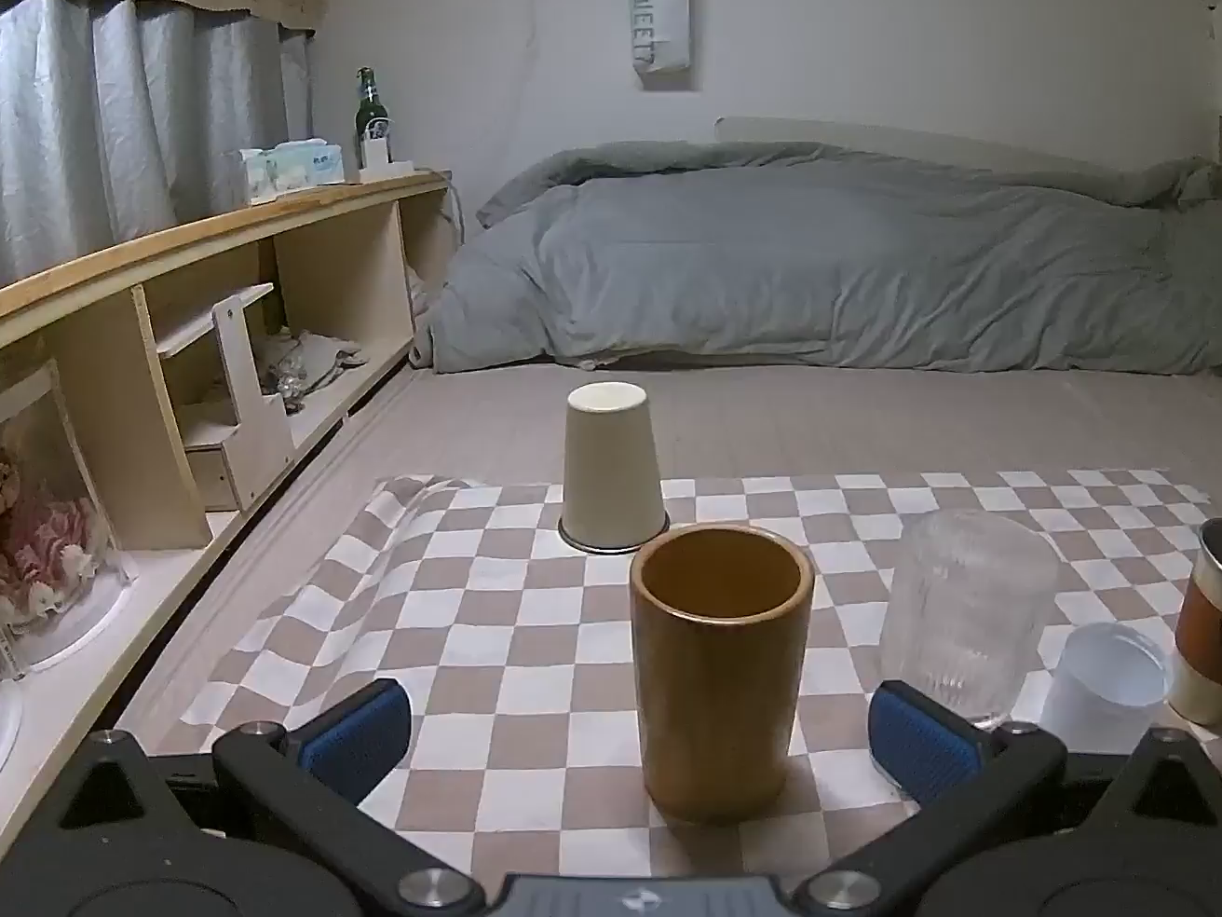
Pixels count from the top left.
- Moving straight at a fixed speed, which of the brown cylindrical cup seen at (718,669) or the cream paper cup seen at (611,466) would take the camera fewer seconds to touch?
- The brown cylindrical cup.
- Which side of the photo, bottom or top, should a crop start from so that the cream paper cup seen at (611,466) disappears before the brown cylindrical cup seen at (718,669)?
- Top.
